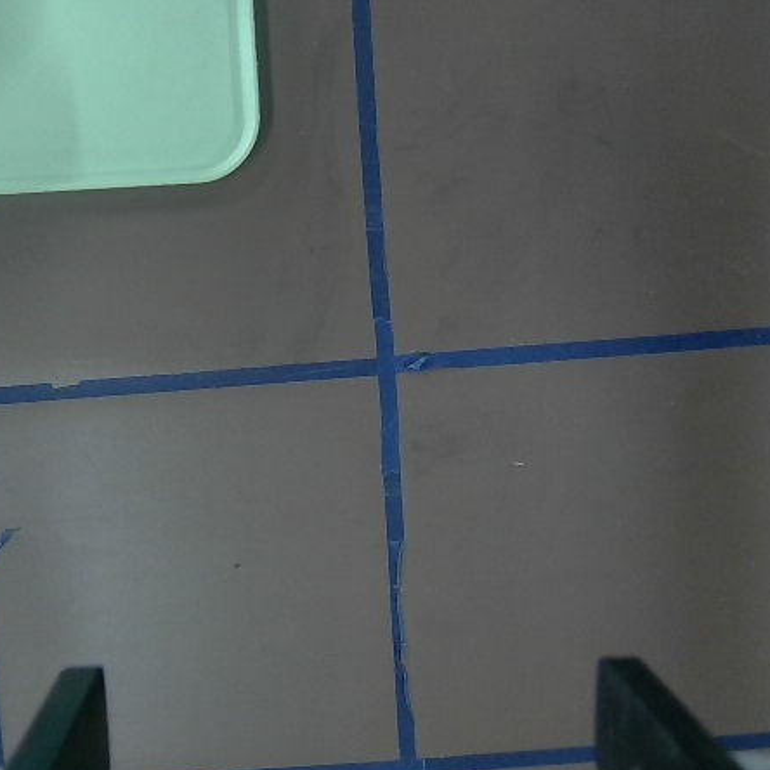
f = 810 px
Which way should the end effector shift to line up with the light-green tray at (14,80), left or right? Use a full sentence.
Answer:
Relative to the gripper, the light-green tray at (14,80) is on the left.
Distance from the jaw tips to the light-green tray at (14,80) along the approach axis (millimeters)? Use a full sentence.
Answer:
Along where the gripper points, the separation between its tips and the light-green tray at (14,80) is 300 millimeters.
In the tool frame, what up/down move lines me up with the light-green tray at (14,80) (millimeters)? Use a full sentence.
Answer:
The up/down offset of the light-green tray at (14,80) from the tool axis, in the tool frame, is 197 millimeters up.
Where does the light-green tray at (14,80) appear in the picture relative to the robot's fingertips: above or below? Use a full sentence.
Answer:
In the picture, the light-green tray at (14,80) is above the robot's fingertips.
